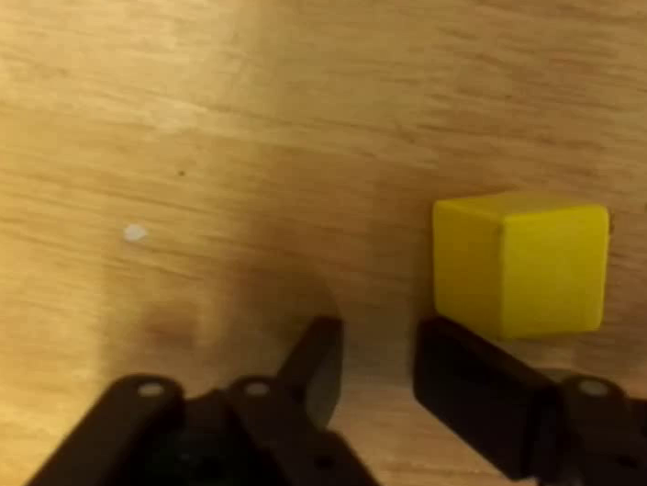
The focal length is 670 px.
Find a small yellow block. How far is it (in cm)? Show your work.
Pixel: (521, 242)
Edge pixels: (434, 265), (606, 265)
Size in pixels = 606 - 434 = 172 px
Actual size ≈ 3.5 cm
Depth = focal length * actual size / size in pixels = 670 * 3.5 / 172 = 13.6 cm
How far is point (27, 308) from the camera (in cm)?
16.2
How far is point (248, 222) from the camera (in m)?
0.153
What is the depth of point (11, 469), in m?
0.181
